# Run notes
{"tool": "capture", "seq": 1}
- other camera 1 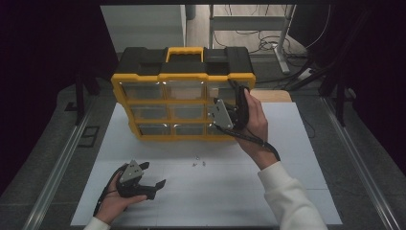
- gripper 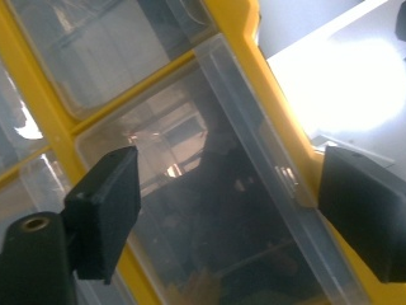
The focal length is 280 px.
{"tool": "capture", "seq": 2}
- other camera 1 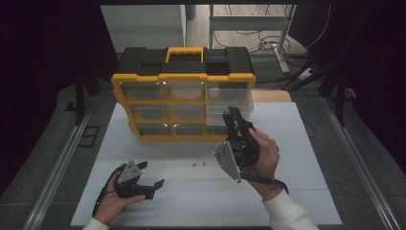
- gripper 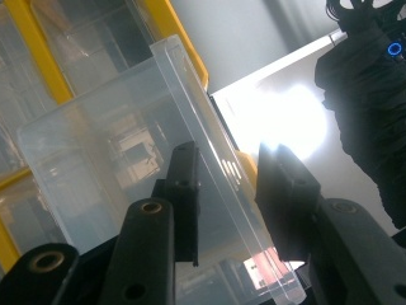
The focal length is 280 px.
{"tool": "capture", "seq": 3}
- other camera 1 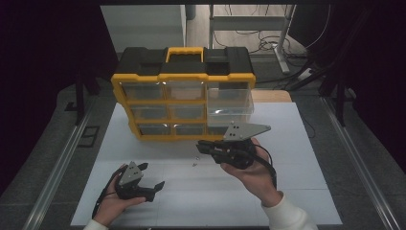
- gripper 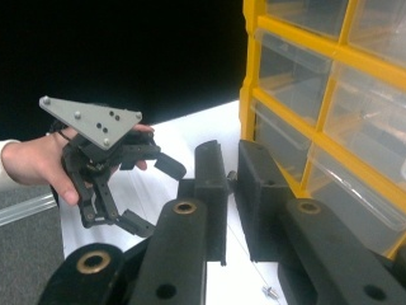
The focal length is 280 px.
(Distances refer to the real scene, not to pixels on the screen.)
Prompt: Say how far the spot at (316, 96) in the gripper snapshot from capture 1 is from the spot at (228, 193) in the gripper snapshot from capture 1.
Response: roughly 1.723 metres

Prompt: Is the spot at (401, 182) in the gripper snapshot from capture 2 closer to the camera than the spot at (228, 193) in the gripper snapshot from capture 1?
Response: no

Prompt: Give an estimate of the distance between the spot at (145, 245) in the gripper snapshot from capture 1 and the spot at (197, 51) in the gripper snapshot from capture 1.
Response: roughly 0.089 metres

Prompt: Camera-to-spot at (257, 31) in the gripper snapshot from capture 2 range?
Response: roughly 1.711 metres

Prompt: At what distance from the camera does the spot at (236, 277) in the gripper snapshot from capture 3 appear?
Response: roughly 0.306 metres

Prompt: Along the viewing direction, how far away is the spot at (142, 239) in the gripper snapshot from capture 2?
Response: roughly 0.061 metres

